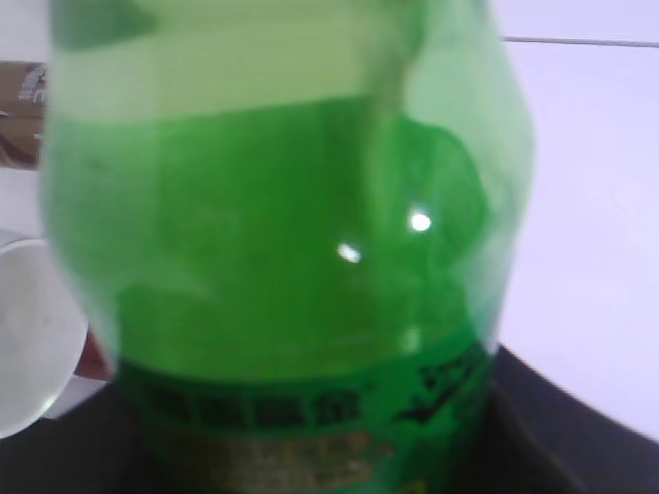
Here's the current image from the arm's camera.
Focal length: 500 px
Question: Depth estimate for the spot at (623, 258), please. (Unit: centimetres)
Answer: 32.2 cm.

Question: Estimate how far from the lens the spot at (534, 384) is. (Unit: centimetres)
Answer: 8.0 cm.

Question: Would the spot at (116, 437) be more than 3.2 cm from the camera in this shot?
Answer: Yes.

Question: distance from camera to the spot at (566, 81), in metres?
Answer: 0.312 m.

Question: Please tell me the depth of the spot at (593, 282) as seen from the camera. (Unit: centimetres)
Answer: 32.7 cm.

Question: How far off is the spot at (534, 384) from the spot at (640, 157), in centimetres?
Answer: 28.7 cm.

